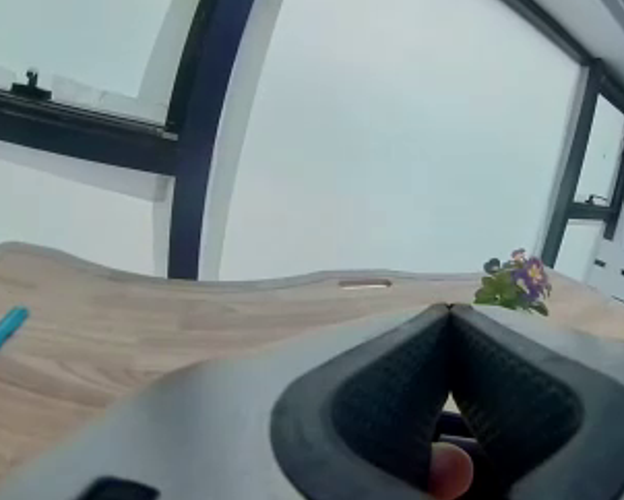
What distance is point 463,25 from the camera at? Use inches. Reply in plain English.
Point 463,25 sits about 31.9 inches away.

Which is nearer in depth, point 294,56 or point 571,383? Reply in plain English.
Point 571,383 is the nearer one.

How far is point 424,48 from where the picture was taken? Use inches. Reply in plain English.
The depth is 32.7 inches.

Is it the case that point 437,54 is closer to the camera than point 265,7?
No

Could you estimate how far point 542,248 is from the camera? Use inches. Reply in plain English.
About 54.8 inches from the camera.

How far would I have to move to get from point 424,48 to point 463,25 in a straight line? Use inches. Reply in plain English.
About 8.0 inches apart.

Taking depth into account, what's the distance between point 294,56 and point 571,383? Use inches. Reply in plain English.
~36.0 inches

